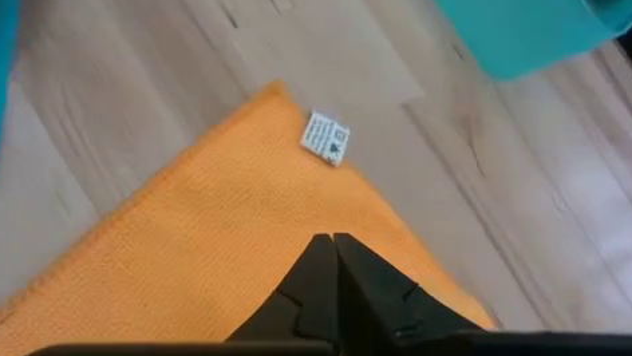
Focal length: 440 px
Point (225, 68) has a depth from the camera of 19.0 cm.
In camera coordinates, point (532, 42) has a depth of 24.5 cm.
From the lens, point (372, 232) is about 19.7 cm away.
The depth of point (322, 258) is 8.8 cm.
